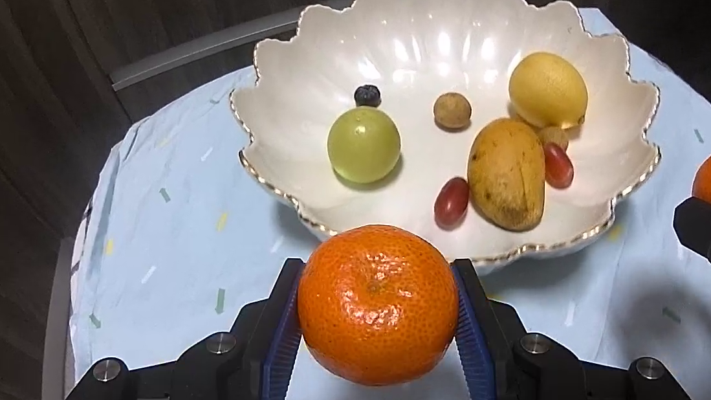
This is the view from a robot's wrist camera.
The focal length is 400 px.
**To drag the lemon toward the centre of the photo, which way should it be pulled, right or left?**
left

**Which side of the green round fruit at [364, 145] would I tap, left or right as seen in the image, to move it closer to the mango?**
left

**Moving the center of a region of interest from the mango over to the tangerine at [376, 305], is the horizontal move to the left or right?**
left

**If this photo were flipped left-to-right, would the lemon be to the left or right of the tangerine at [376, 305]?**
left

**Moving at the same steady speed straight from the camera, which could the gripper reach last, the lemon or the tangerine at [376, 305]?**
the lemon

